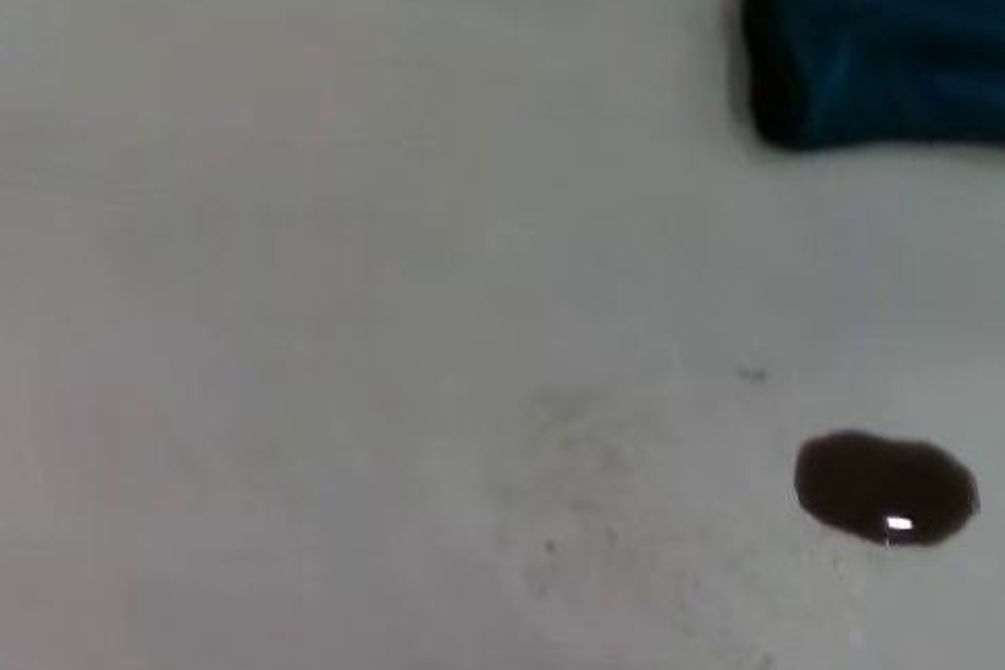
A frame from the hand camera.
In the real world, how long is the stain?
Roughly 5.4 centimeters.
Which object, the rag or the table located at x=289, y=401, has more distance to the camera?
The rag.
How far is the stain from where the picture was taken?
Roughly 36.8 centimeters.
